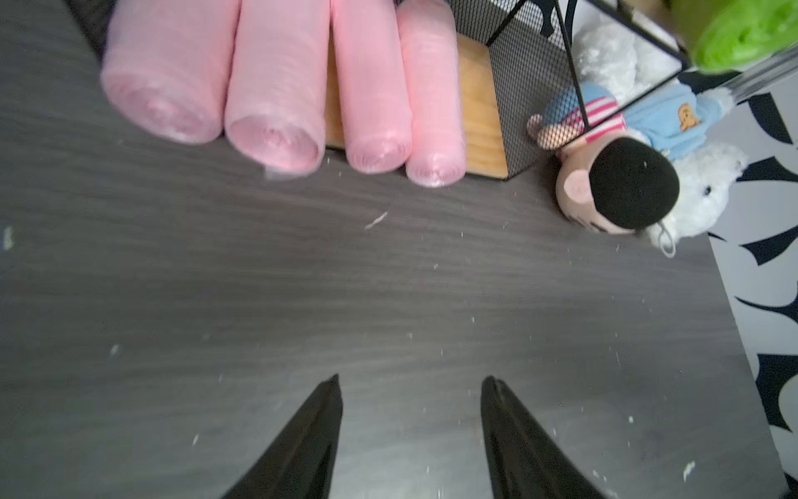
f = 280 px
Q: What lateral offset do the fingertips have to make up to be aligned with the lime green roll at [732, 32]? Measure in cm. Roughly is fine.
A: right 14 centimeters
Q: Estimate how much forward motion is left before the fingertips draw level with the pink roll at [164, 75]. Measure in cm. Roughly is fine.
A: 8 centimeters
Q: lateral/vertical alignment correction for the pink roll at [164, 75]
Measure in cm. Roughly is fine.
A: left 11 centimeters, then up 9 centimeters
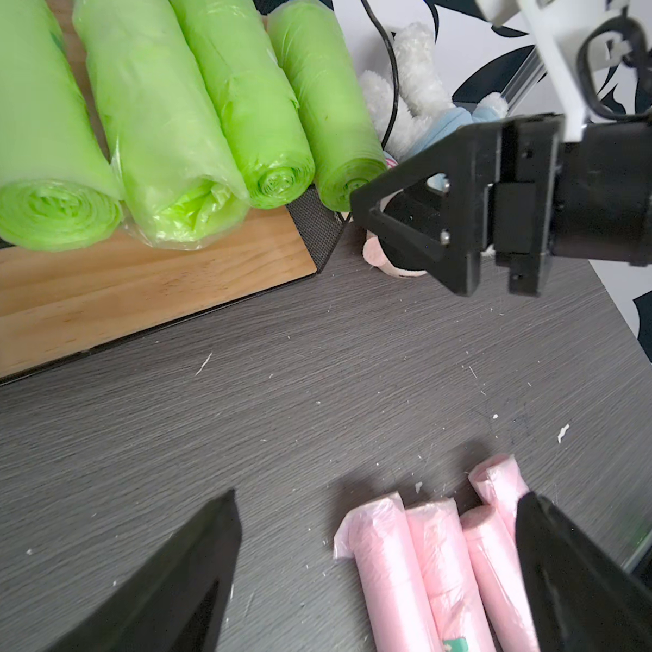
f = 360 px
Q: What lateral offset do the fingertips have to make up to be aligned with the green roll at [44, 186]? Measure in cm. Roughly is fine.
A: left 13 centimeters
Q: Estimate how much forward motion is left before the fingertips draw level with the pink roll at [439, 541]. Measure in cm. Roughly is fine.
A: 14 centimeters
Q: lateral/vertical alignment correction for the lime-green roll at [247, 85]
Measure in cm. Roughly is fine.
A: left 7 centimeters, then up 10 centimeters
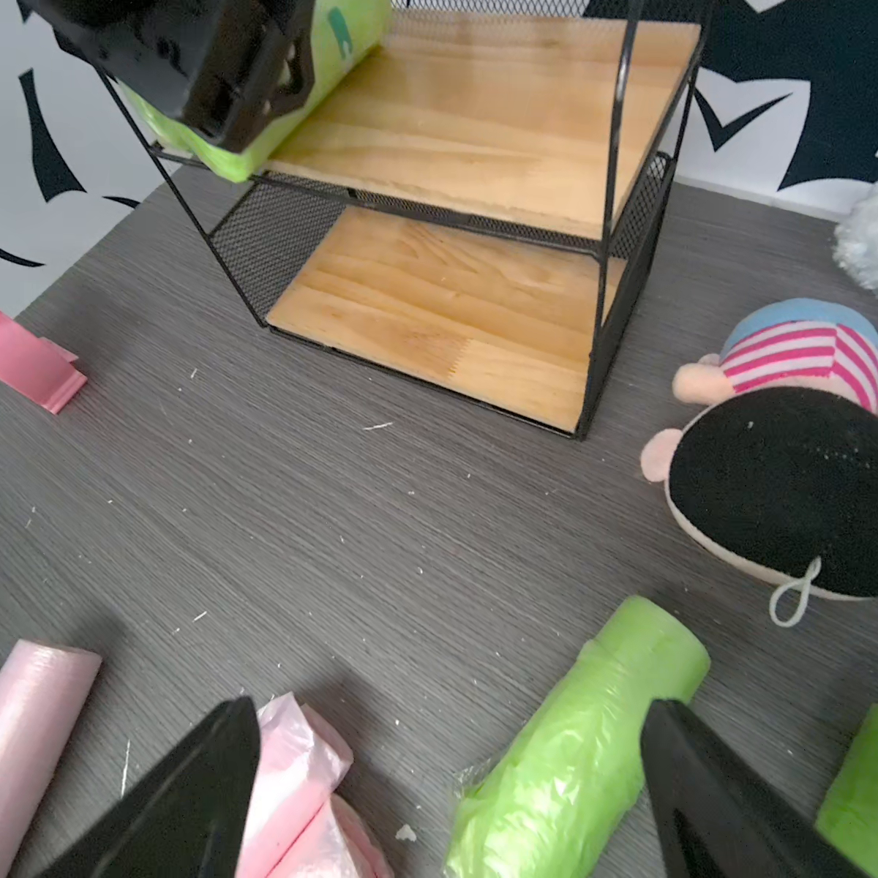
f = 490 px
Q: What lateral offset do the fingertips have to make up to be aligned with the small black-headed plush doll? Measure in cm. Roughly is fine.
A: right 15 centimeters
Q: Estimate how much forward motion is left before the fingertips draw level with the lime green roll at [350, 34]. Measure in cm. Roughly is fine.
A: 26 centimeters
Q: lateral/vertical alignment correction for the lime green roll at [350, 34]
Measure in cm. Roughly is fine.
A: left 6 centimeters, then up 15 centimeters
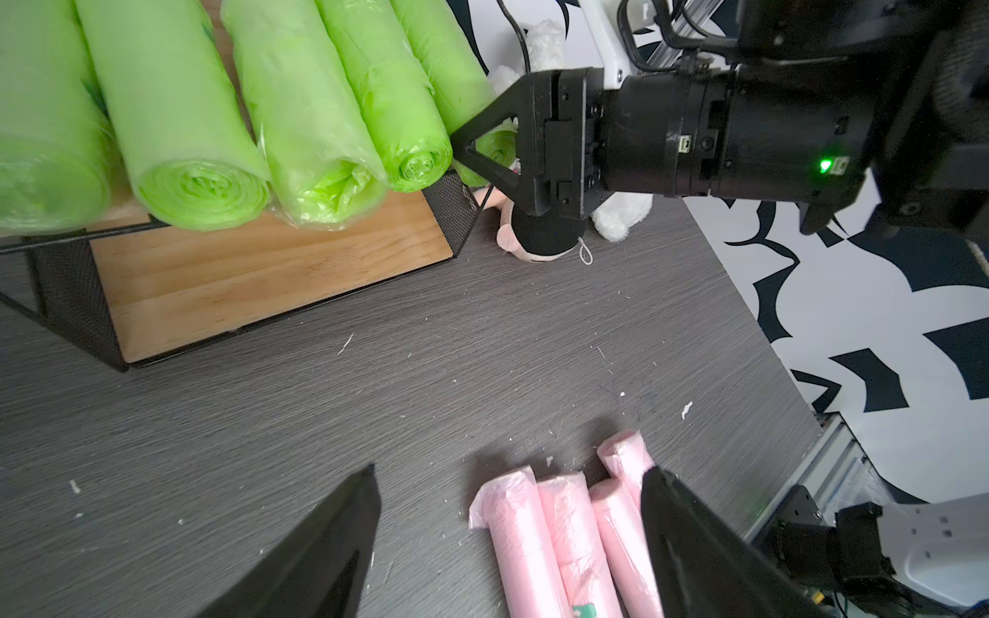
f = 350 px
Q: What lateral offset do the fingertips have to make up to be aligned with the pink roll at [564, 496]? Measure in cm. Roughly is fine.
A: right 6 centimeters
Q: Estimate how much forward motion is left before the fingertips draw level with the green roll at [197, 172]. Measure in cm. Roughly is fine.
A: 9 centimeters
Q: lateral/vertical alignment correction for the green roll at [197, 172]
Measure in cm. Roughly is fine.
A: left 13 centimeters, then up 7 centimeters
